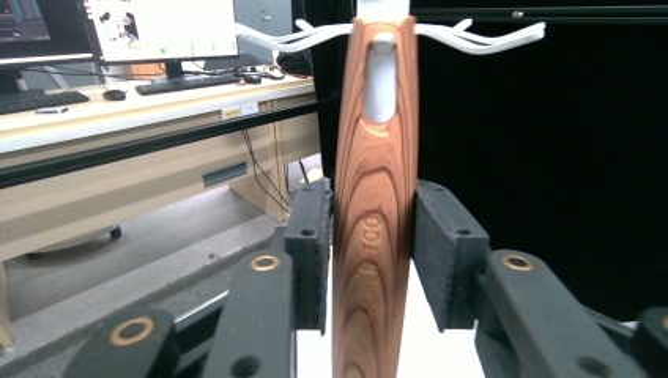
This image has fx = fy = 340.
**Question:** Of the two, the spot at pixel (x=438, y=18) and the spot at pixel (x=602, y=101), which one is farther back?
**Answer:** the spot at pixel (x=438, y=18)

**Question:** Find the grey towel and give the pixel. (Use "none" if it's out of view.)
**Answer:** none

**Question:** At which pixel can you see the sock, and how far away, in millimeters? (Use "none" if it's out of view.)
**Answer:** none

